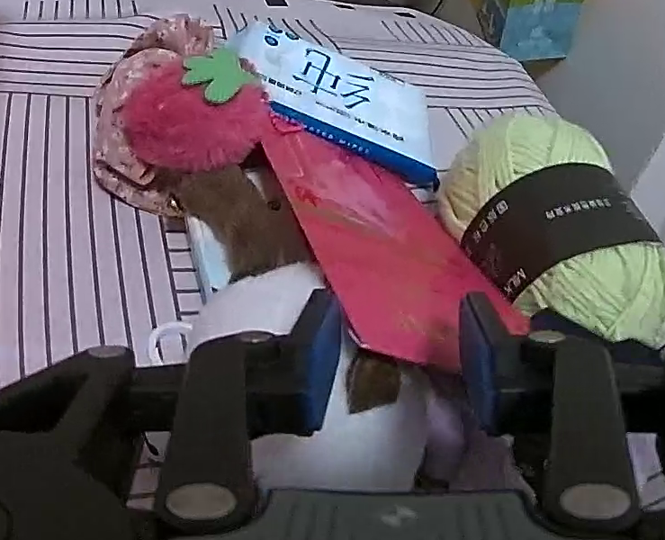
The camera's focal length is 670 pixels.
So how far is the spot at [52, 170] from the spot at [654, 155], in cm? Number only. 62.7
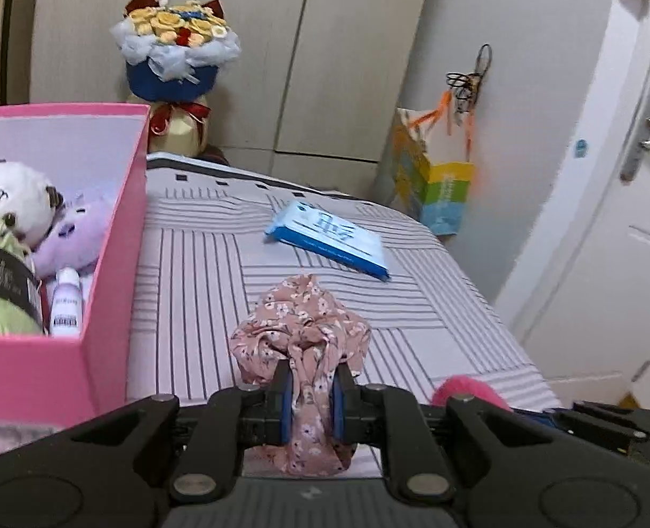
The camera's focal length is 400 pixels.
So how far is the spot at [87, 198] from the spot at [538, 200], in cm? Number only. 69.7
